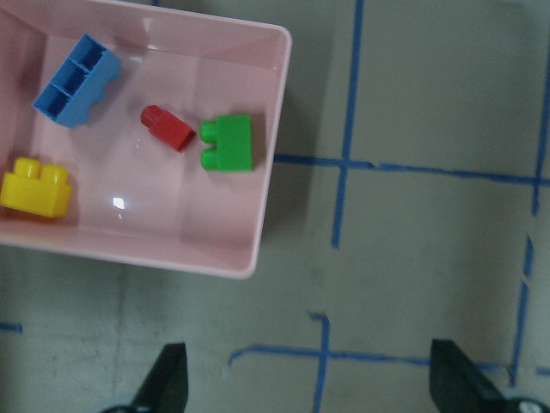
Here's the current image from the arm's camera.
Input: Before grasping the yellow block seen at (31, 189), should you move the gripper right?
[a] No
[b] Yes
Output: a
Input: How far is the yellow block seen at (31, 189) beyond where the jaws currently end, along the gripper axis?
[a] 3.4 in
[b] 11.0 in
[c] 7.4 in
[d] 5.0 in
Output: b
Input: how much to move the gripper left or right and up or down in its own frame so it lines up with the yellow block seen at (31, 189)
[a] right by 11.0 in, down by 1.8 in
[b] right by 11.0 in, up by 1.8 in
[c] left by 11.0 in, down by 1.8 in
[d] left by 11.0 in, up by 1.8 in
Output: d
